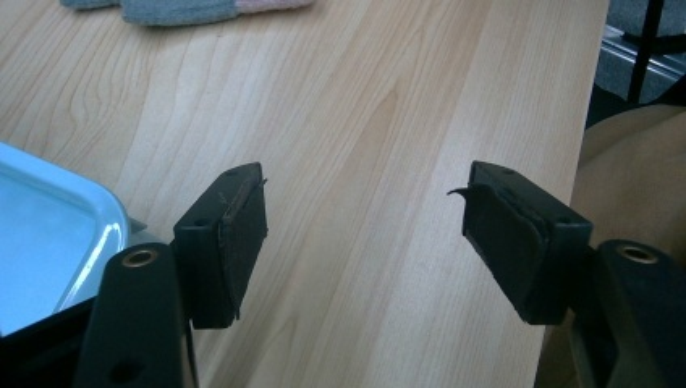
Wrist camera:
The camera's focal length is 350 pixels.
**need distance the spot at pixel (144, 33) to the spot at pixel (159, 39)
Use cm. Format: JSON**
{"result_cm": 1.0}

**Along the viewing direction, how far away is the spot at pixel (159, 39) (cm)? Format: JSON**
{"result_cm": 21.1}

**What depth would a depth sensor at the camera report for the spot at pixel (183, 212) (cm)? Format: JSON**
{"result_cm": 18.4}

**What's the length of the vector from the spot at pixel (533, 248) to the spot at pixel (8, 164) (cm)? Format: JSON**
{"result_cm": 14.2}

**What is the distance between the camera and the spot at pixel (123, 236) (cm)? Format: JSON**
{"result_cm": 9.9}

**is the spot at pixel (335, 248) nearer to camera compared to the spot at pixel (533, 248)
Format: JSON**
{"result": false}

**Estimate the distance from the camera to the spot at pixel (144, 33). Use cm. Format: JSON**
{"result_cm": 21.1}

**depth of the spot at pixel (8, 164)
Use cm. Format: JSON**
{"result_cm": 10.2}

